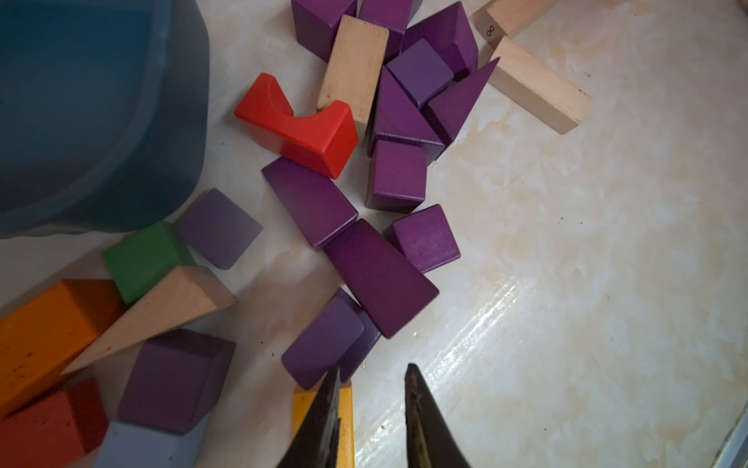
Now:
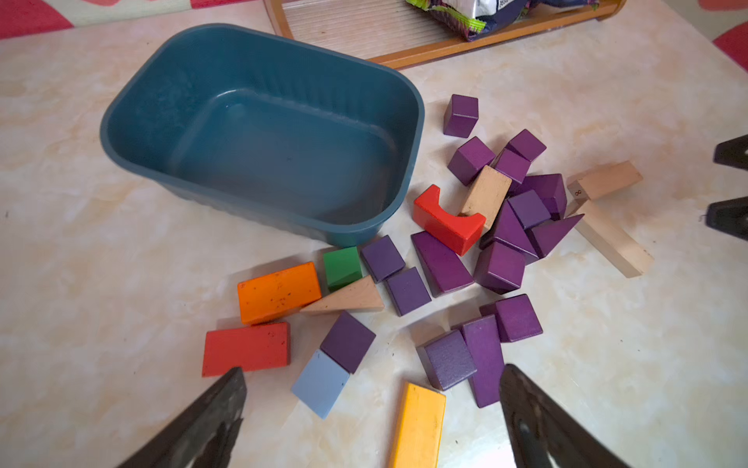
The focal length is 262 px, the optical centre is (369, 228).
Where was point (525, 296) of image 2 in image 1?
[435, 207]
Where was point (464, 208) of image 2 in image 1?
[320, 100]
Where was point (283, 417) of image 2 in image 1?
out of view
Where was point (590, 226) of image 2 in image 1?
[510, 76]
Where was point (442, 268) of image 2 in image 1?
[310, 209]
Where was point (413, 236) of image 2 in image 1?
[264, 171]
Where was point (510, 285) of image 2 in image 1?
[410, 200]
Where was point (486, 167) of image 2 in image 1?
[345, 19]
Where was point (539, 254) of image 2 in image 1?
[445, 140]
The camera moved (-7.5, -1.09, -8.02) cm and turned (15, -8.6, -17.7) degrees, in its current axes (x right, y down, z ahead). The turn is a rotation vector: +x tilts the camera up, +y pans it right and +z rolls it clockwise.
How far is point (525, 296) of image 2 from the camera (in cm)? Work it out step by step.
Same point in image 1: (435, 207)
Lens distortion: small
Without the rotation = (435, 207) rotated by (-15, 8.6, 17.7) degrees = (473, 305)
Parallax in x = 473 - 525 = -52 px
Pixels from centre = 473 - 369 = 104 px
Depth = (focal length × move right - pixels from centre × move ahead) / parallax = (262 × (-7.5) - 104 × (-8.02)) / (-52) = (-1965 - (-834.08)) / (-52) = -1130.92 / (-52) = 21.7 cm
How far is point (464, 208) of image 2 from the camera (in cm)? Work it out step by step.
Same point in image 1: (320, 100)
Lens distortion: small, but non-square pixels can throw off triangulation
Depth ≈ 23.5 cm
